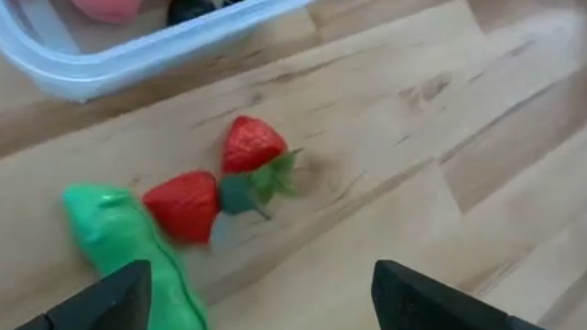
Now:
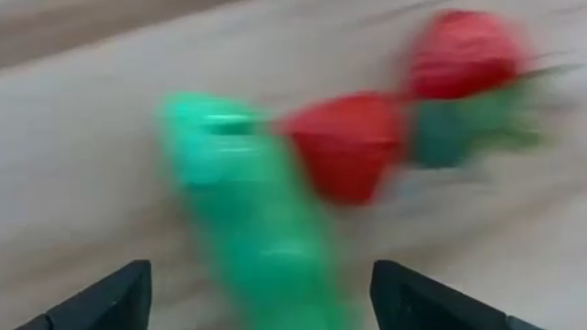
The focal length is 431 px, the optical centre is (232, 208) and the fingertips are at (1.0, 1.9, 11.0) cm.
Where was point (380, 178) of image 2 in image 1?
[213, 224]
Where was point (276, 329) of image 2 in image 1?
[160, 329]
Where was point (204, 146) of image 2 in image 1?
[97, 215]
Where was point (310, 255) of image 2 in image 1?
[175, 278]
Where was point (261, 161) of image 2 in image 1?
[133, 221]
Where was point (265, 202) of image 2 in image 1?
[137, 248]
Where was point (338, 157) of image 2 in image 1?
[182, 214]
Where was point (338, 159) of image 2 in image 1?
[183, 215]
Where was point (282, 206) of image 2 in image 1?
[149, 249]
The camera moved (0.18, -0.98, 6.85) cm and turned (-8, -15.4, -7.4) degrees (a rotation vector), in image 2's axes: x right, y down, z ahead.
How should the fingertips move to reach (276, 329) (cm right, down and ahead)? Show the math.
In image 1: (160, 329)
Lens distortion: small
With the camera's turn undone = (160, 329) rotated by (8, 15.4, 7.4) degrees = (266, 262)
Parallax in y = 262 - 329 = -67 px
Pixels from centre = 262 - 208 = 54 px
Depth = (focal length * move down - pixels from centre * move ahead) / parallax = (431 * (-0.98) - 54 * 6.85) / (-67) = (-422.38 - 369.9) / (-67) = -792.28 / (-67) = 11.8 cm
Right of the camera = (x - centre x) * depth / focal length = (276 - 232) * 11.8 / 431 = 1.2 cm
Down from the camera = (y - centre y) * depth / focal length = (329 - 208) * 11.8 / 431 = 3.3 cm
Offset = (right, down, depth) - fingertips = (1.2, 3.3, 11.8) - (1.0, 1.9, 11.0) = (0.2, 1.4, 0.8) cm
Between the fingers? maybe
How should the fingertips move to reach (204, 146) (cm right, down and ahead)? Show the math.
In image 1: (97, 215)
Lens distortion: small
With the camera's turn undone = (97, 215) rotated by (8, 15.4, 7.4) degrees = (220, 146)
Parallax in x = 220 - 204 = 16 px
Pixels from centre = 220 - 232 = -12 px
Depth = (focal length * move right - pixels from centre * move ahead) / parallax = (431 * 0.18 - (-12) * 6.85) / 16 = (77.58 - (-82.2)) / 16 = 159.78 / 16 = 10.0 cm
Right of the camera = (x - centre x) * depth / focal length = (204 - 232) * 10.0 / 431 = -0.6 cm
Down from the camera = (y - centre y) * depth / focal length = (146 - 208) * 10.0 / 431 = -1.4 cm
Offset = (right, down, depth) - fingertips = (-0.6, -1.4, 10.0) - (1.0, 1.9, 11.0) = (-1.6, -3.3, -1.0) cm
Between the fingers? no
